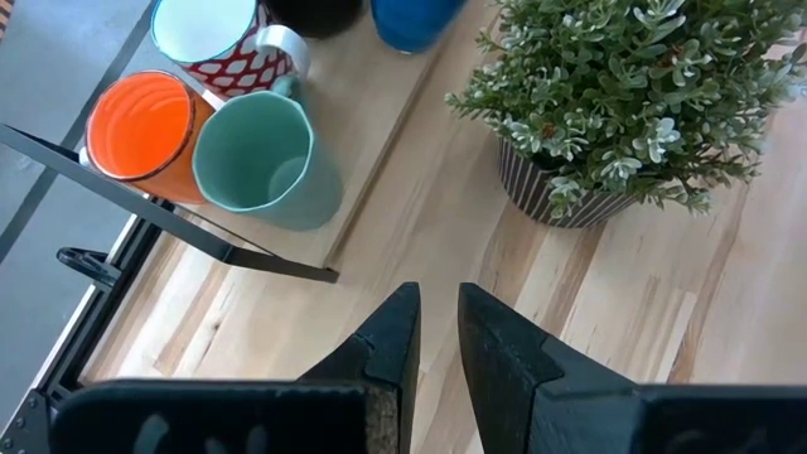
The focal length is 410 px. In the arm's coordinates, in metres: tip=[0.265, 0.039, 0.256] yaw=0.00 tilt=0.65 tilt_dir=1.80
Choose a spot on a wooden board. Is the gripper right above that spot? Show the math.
Wooden board: pixel (378, 139)
Where the gripper would land: (470, 334)
Error right in the picture ≈ -0.074 m
Error up in the picture ≈ 0.172 m
Picture right, in the arm's axes = (cos(yaw), sin(yaw)) = (cos(0.00), sin(0.00)) = (1.000, 0.000)
Picture up, in the arm's axes = (-sin(yaw), cos(yaw)) = (0.000, 1.000)
Move = error right × picture right + error up × picture up = -0.074 × (1.000, 0.000) + 0.172 × (0.000, 1.000) = (-0.074, 0.172) m
Goal = tip + move = (0.265, 0.039) + (-0.074, 0.172) = (0.191, 0.211) m
Distance to move = √((-0.074)² + 0.172²) = 0.187 m
Lined up (within 0.02 m)? 0.187 ≥ 0.02, so no
